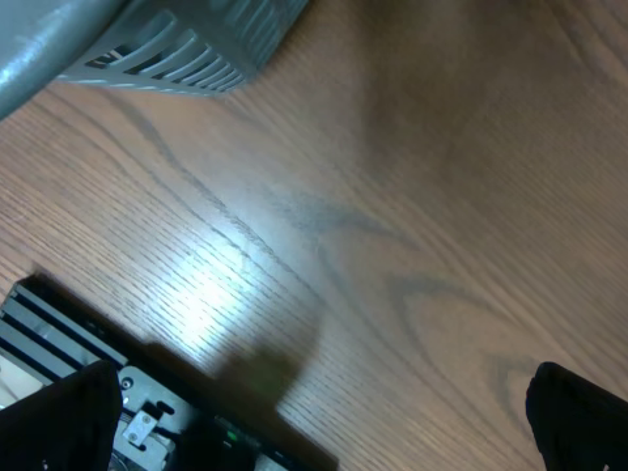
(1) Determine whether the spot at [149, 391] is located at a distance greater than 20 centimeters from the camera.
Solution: yes
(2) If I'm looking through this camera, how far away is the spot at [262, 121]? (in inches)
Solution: 12.7 inches from the camera.
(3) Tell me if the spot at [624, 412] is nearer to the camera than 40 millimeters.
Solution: no
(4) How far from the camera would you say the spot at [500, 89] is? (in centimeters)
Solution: That's 31.3 centimeters.
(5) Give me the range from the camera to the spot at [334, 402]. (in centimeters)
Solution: I'd estimate 36.1 centimeters.
